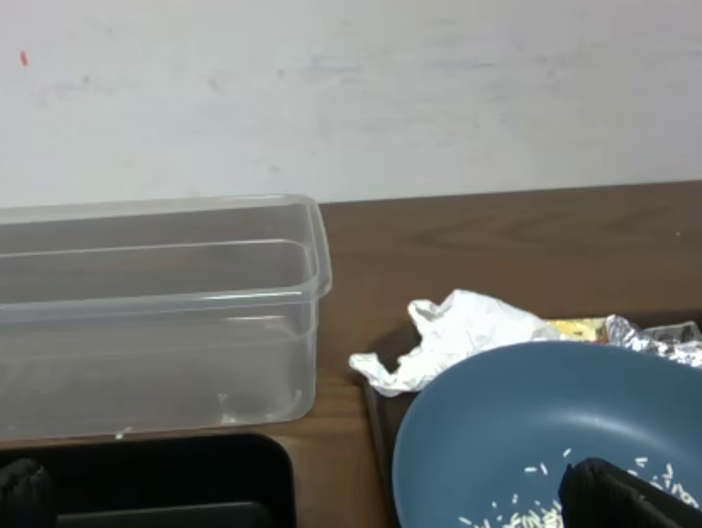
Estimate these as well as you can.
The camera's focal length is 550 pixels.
The off-center distance of the dark-blue bowl seen at (536, 398) from the gripper centerline is thirteen centimetres right.
In the gripper's forward direction, the gap from the tips to the dark-blue bowl seen at (536, 398) measures eighteen centimetres.
